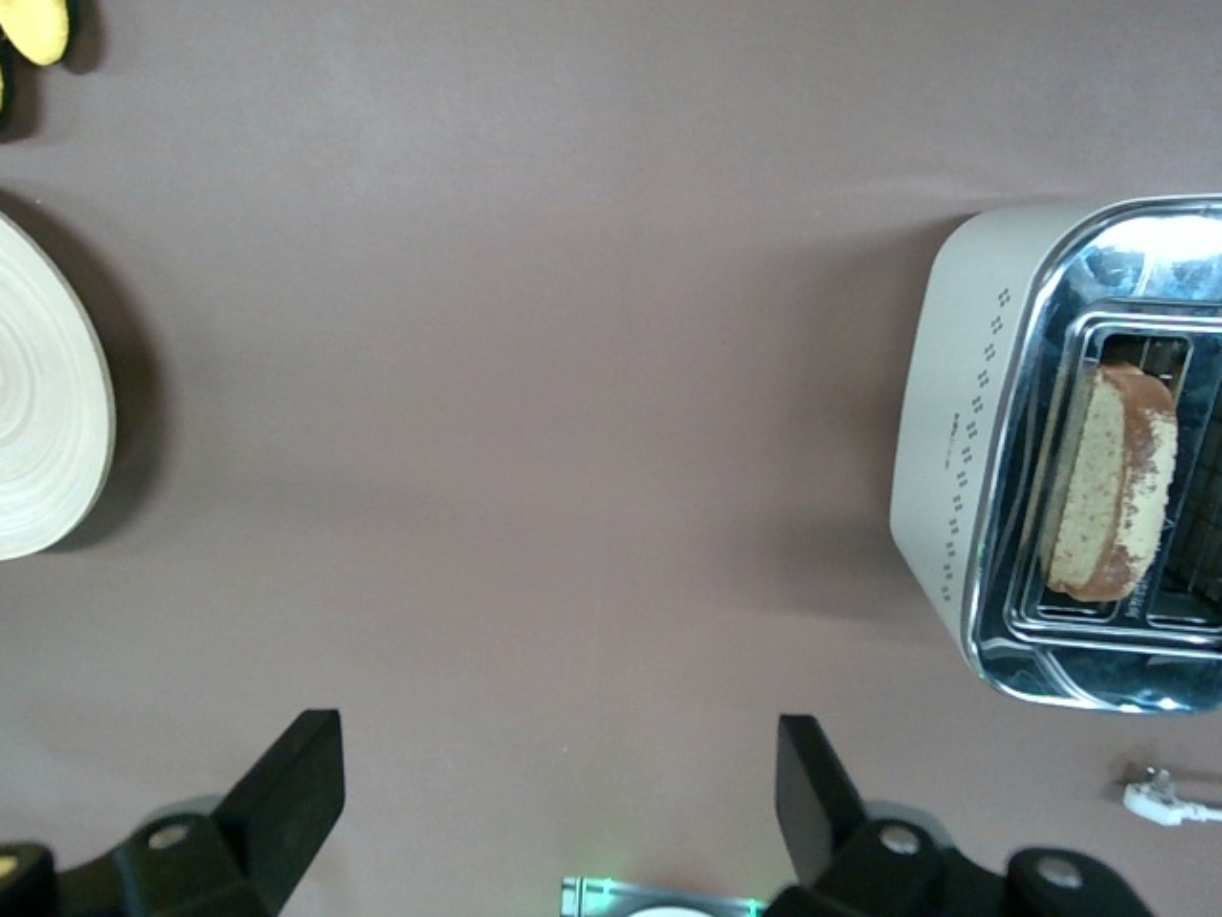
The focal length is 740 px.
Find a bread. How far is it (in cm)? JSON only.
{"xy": [1114, 482], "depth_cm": 31.1}
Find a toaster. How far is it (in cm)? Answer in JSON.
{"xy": [1045, 291], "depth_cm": 32.0}
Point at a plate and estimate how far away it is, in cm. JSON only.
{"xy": [58, 396], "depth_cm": 53.1}
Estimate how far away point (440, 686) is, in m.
0.625
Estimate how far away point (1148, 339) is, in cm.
32.6
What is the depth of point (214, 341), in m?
0.556
